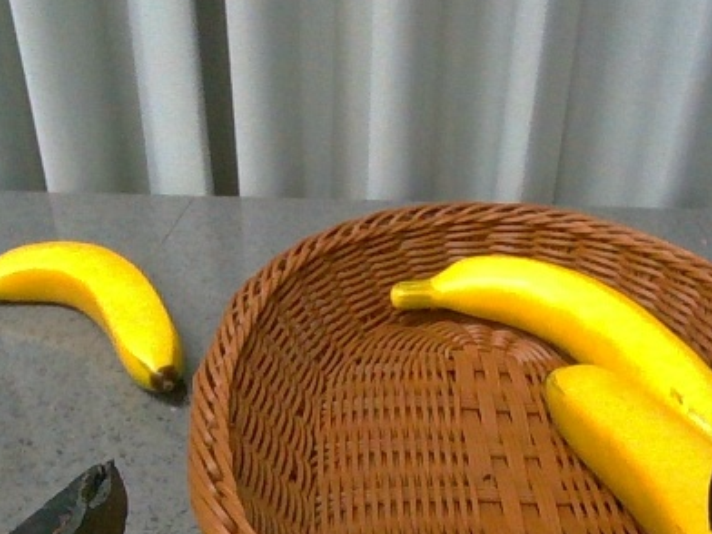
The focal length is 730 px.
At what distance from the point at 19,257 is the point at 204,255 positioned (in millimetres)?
127

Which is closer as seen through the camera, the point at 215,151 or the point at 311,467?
the point at 311,467

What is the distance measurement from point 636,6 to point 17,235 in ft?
1.71

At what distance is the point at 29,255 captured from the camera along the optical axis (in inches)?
17.47

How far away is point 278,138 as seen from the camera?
633mm

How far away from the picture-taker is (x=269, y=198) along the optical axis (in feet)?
2.06

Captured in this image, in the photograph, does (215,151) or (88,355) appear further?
(215,151)

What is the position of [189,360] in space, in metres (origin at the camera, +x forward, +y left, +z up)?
(0.400, 0.093, -0.053)

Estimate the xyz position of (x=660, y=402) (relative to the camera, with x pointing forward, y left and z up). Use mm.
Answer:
(298, -126, -56)

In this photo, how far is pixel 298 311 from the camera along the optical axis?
1.202 feet

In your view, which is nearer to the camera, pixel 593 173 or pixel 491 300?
pixel 491 300

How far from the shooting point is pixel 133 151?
666mm

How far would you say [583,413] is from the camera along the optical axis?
0.970 ft

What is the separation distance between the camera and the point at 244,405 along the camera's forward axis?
0.29m

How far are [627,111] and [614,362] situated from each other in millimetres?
359

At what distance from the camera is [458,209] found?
0.43 m

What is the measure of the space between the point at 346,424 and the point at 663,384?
0.14 m

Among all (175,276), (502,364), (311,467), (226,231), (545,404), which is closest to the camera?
(311,467)

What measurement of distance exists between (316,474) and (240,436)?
48 mm

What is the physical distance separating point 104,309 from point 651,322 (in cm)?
28.2

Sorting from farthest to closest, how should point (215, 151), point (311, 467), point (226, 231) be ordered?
point (215, 151) → point (226, 231) → point (311, 467)

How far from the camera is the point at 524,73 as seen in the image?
1.961 feet

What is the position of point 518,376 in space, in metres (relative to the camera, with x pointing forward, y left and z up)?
(0.372, -0.084, -0.057)
